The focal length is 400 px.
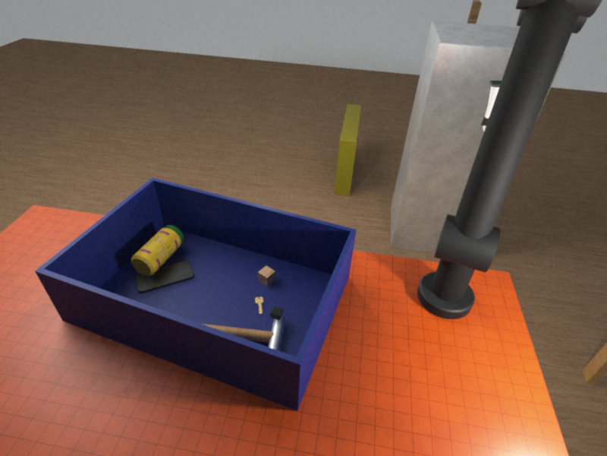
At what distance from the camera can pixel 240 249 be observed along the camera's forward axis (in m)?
1.158

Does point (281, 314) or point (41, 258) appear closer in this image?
point (281, 314)

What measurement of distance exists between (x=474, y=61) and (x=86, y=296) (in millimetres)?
1691

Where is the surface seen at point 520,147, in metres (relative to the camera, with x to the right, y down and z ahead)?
(0.419, -0.156, 0.763)

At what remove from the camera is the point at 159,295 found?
101.5 cm

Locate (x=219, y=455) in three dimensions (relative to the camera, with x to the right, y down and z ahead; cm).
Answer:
(-15.5, 42.0, 73.2)

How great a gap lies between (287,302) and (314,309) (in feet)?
0.233

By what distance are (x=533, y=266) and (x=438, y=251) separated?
1.769m

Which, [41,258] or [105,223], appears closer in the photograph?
[105,223]

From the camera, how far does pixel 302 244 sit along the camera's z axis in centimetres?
106.5

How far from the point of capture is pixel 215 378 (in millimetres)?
843

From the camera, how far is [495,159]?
2.558 feet

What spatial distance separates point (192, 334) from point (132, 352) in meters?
0.225

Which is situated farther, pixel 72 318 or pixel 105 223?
pixel 105 223

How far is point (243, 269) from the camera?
1.097 metres

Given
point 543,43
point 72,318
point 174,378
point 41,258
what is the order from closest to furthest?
point 543,43
point 174,378
point 72,318
point 41,258

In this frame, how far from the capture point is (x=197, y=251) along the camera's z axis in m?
1.143

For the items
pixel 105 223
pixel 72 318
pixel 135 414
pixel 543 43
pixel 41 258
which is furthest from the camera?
pixel 41 258

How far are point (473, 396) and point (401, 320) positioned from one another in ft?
0.741

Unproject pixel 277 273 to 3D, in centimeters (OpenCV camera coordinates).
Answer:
(-7.2, 12.4, 109.0)

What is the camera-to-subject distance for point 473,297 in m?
1.007

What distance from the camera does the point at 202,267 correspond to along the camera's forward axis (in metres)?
1.095

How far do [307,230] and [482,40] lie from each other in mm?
1307
